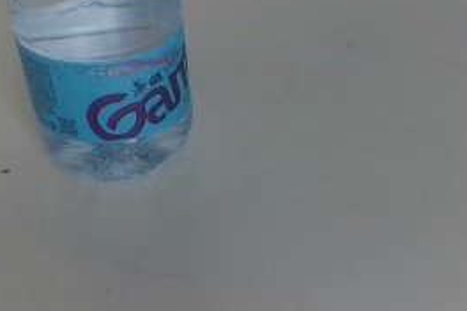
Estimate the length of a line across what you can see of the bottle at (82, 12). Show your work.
Physical size ~ 6.1 cm
Edges: (12, 20), (179, 2)
Size in pixels = sqrt((179 - 12)**2 + (20 - 2)**2) = 168 px
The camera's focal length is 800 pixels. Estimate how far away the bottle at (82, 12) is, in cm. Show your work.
Distance = focal length * physical size / size in pixels = 800 * 6.1 / 168 = 29.0 cm
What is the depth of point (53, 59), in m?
0.294
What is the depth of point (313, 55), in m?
0.426
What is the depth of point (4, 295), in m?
0.295
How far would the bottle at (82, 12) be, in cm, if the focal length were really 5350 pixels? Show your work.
Distance = focal length * physical size / size in pixels = 5350 * 6.1 / 168 = 194.3 cm
